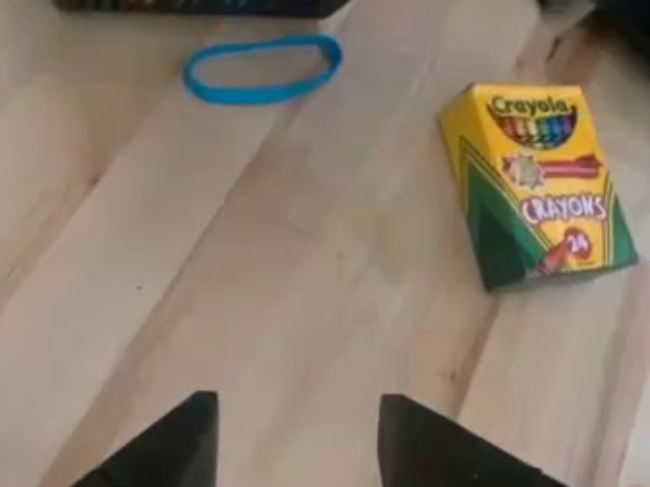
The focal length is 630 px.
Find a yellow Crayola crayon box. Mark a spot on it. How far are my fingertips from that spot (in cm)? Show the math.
Where the fingertips would meet: at (311, 415), depth ≈ 10.9 cm
Yellow Crayola crayon box: at (546, 219), depth ≈ 28.8 cm
Ahead = object depth - fingertip depth = 28.8 - 10.9 = 17.9 cm
Right of the fingertips ≈ 12.6 cm
Down from the fingertips ≈ -6.0 cm
Straight-line distance = sqrt(ahead^2 + right^2 + down^2) = sqrt(17.9^2 + 12.6^2 + (-6.0)^2) = 22.7 cm
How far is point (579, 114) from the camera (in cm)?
31.4
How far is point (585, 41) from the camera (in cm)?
36.8
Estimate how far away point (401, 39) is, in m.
0.321
